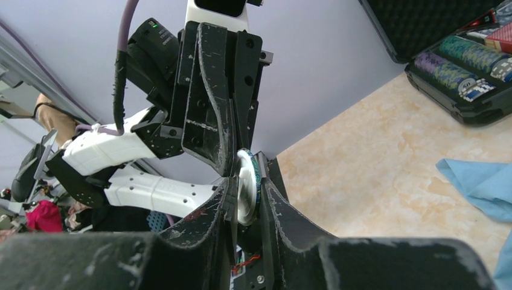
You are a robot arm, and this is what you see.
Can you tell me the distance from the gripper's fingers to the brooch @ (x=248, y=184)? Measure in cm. 1.3 cm
